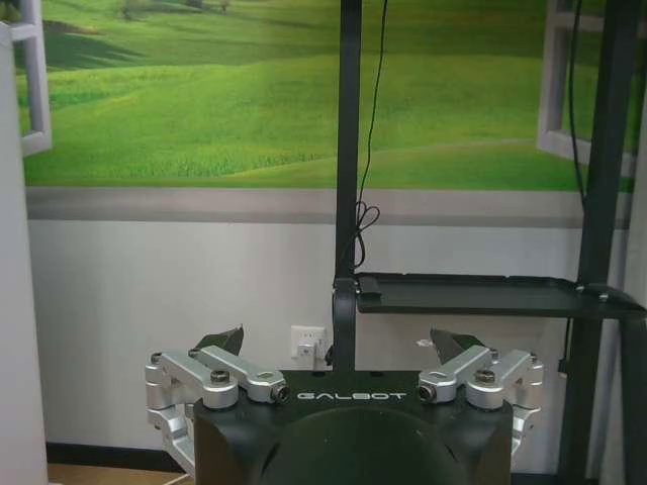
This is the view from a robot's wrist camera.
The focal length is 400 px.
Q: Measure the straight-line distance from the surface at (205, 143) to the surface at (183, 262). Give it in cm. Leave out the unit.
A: 29.9
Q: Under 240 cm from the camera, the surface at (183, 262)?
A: yes
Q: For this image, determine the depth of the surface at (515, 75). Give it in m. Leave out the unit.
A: 0.873
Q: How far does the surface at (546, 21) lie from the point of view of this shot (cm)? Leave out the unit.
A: 85.2
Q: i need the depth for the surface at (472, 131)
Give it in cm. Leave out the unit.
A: 89.8
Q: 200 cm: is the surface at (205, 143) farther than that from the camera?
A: no
